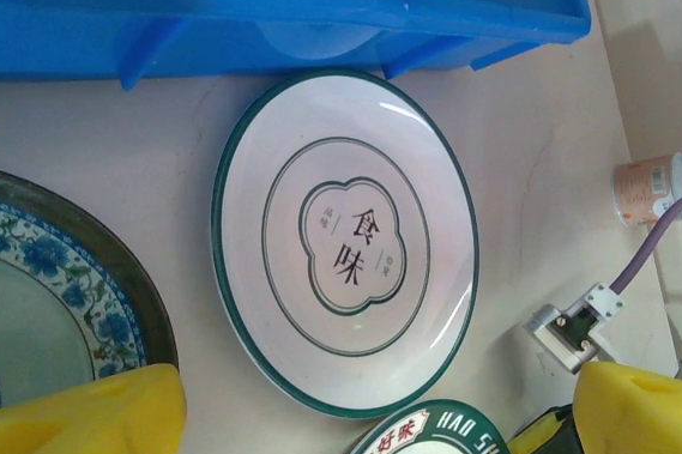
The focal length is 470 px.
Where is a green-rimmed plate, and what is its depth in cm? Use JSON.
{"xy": [344, 228], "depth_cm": 25.3}
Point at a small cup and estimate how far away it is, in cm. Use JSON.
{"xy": [649, 186], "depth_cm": 50.3}
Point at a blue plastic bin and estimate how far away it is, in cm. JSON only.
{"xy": [128, 2], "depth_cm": 10.7}
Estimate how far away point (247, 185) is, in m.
0.216
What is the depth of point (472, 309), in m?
0.295
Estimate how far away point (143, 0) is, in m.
0.108
